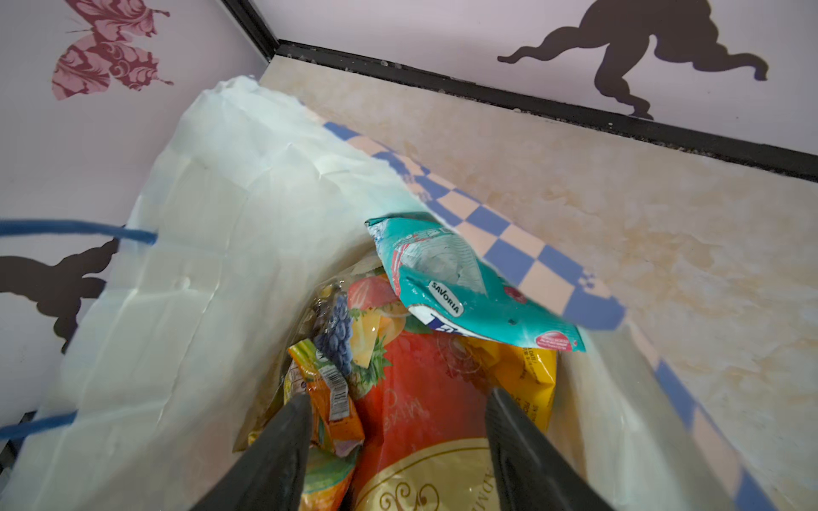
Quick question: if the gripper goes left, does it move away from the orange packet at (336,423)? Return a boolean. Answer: false
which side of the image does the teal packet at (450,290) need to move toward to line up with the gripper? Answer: left
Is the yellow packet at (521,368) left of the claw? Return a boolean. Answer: false
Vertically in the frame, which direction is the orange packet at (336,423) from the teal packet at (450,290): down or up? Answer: down
